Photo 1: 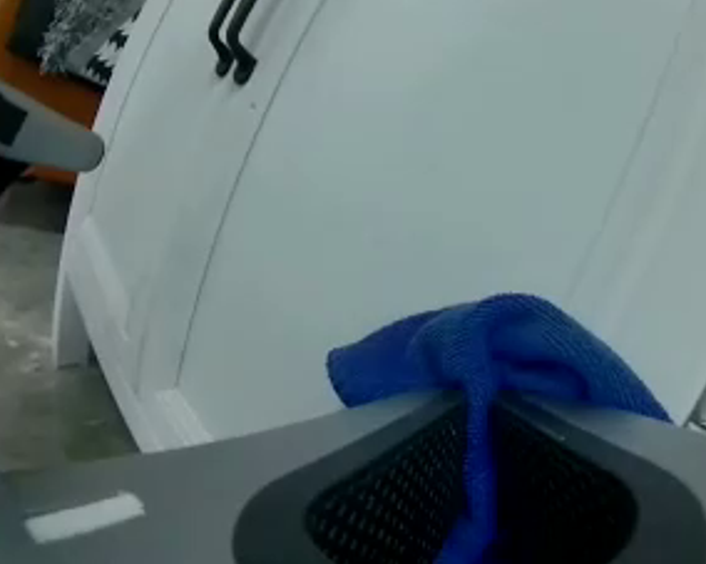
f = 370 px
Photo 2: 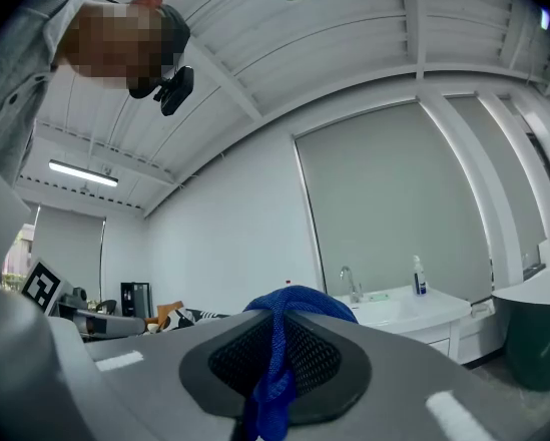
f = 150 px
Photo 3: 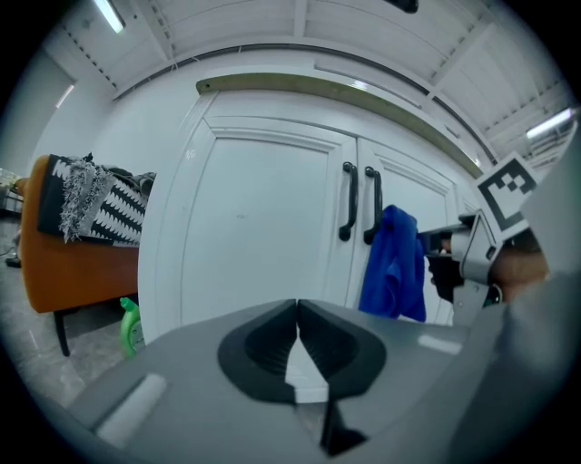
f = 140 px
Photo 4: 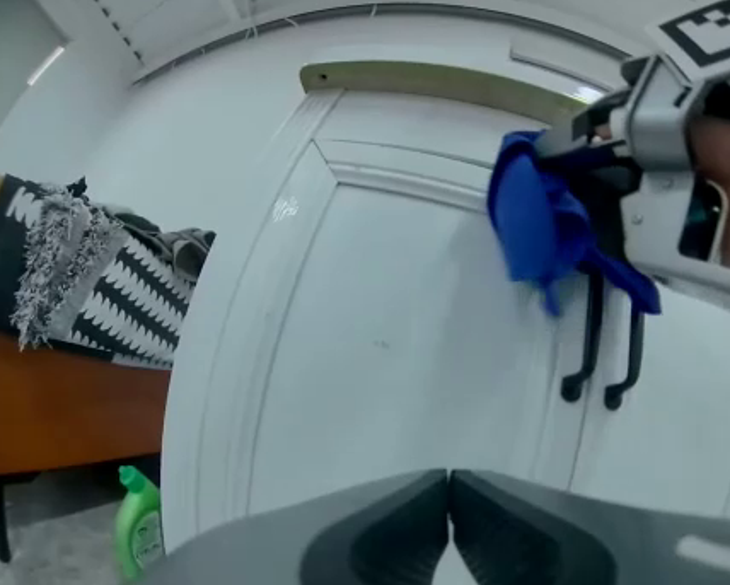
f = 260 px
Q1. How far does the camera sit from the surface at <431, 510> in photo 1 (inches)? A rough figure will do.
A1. 4

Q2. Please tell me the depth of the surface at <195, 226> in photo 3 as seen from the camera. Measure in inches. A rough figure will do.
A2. 7

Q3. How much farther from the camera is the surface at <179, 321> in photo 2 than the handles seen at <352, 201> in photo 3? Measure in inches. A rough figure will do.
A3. 37

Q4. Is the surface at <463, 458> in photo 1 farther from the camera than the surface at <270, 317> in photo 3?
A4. yes

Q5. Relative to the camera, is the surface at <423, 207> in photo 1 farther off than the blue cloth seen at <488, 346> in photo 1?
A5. yes

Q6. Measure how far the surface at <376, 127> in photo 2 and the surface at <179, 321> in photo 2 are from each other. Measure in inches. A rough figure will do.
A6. 105

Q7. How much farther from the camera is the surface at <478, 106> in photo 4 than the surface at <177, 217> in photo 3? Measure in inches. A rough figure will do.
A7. 3

